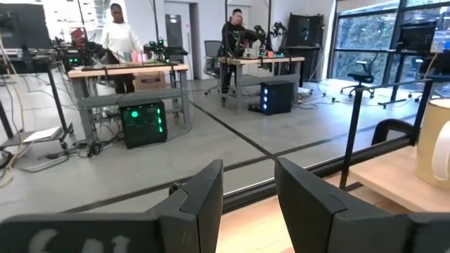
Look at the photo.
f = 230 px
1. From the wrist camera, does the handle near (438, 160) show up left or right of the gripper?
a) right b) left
a)
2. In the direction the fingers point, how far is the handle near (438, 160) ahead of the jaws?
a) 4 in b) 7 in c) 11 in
b)
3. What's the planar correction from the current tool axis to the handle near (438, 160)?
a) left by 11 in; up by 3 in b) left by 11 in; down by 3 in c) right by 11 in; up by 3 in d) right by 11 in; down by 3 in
d)
